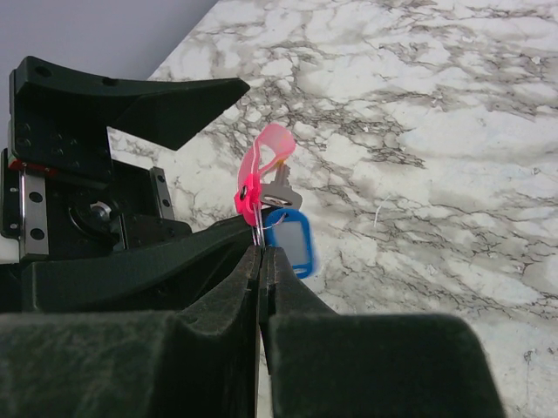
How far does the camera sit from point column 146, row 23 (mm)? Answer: 663
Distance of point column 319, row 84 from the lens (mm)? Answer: 495
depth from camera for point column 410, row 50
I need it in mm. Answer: 465
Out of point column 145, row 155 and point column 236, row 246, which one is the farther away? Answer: point column 145, row 155
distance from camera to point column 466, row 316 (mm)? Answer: 303
